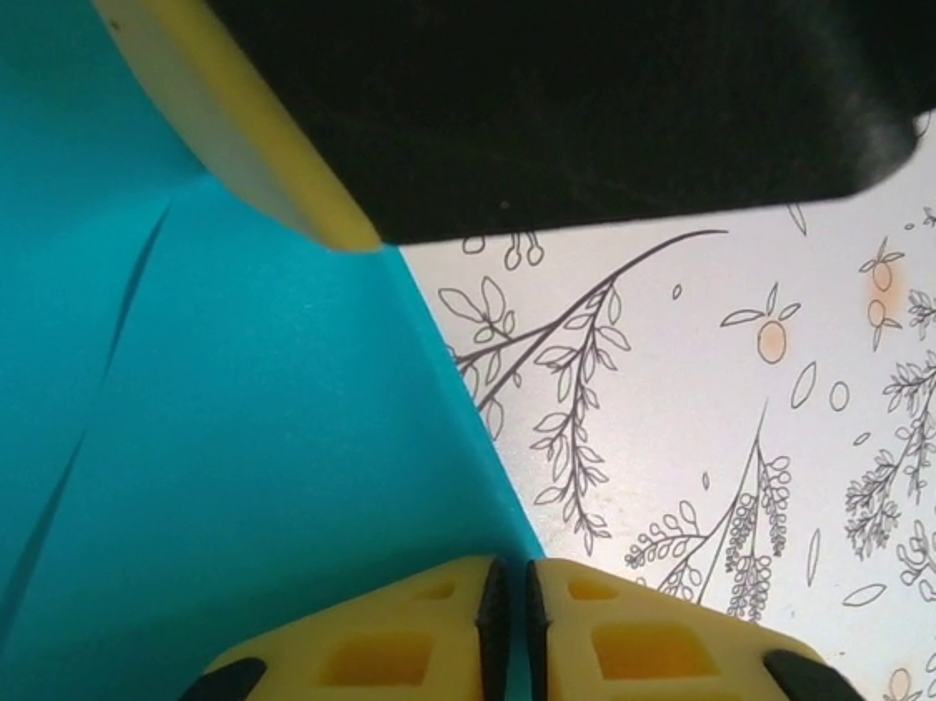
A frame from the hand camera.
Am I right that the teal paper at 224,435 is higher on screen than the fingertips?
Yes.
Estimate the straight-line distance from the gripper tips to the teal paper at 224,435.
Measured at the fingertips, my distance to the teal paper at 224,435 is 45 mm.
